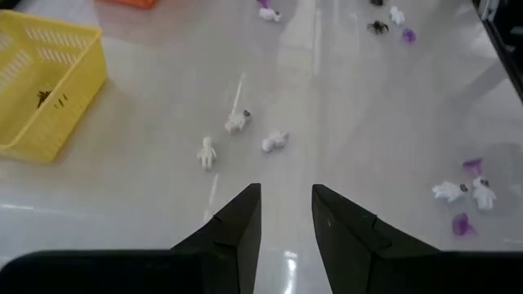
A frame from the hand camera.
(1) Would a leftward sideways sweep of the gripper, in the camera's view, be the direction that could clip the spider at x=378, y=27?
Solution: no
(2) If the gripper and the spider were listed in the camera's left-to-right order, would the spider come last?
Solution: yes
